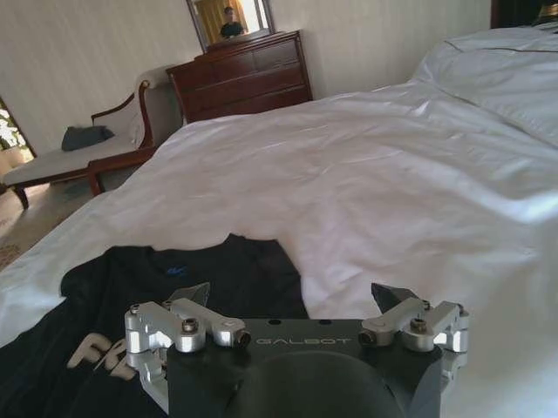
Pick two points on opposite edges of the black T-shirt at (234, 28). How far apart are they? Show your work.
Actual span ~ 20.7 cm
Opposite edges: (220, 32), (242, 27)
Span in pixels = sqrt((242 - 220)**2 + (32 - 27)**2) = 23 px
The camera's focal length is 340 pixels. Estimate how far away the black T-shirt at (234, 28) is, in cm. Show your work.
Distance = focal length * actual span / span in pixels = 340 * 20.7 / 23 = 306.0 cm
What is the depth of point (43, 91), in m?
3.569
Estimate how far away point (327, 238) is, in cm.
53.5
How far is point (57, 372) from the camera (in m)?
0.403
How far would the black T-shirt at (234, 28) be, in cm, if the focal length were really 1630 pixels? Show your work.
Distance = focal length * actual span / span in pixels = 1630 * 20.7 / 23 = 1467.0 cm
